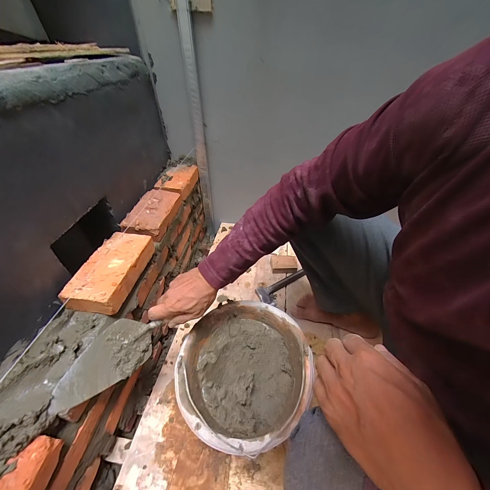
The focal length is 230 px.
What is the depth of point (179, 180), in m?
0.751
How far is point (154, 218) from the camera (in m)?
0.607
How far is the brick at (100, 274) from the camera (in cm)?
48.1
